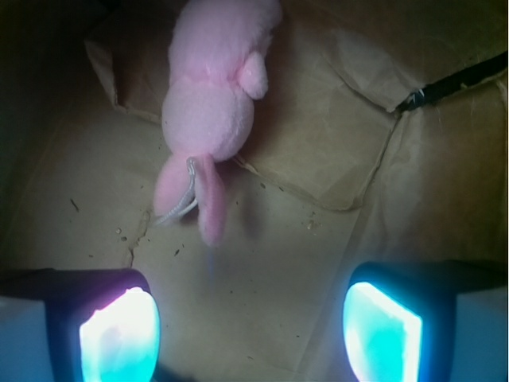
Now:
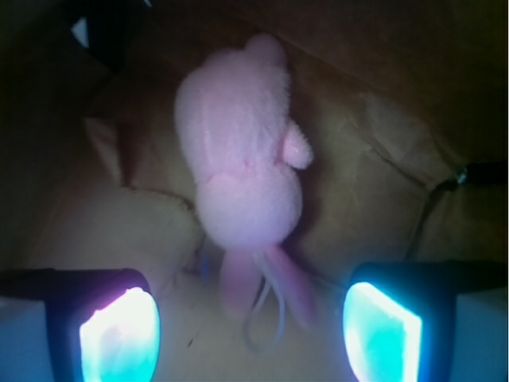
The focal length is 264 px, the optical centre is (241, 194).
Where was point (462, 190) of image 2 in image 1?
[420, 112]
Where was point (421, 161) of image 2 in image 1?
[384, 89]
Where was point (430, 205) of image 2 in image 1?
[394, 132]
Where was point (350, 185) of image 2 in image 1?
[323, 115]
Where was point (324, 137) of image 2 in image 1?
[301, 73]
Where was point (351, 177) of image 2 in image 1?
[324, 108]
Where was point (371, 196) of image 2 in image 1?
[341, 124]
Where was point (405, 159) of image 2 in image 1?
[371, 90]
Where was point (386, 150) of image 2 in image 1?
[355, 83]
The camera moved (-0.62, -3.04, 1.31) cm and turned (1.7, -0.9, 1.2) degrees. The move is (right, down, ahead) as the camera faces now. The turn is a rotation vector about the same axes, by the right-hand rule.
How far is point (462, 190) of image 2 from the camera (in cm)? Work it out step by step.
In image 1: (420, 112)
Lens distortion: too large to triangulate
Depth by eye ≈ 9.4 cm
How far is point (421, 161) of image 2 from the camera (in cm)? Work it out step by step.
In image 1: (384, 89)
Lens distortion: too large to triangulate
Depth by eye ≈ 9.7 cm
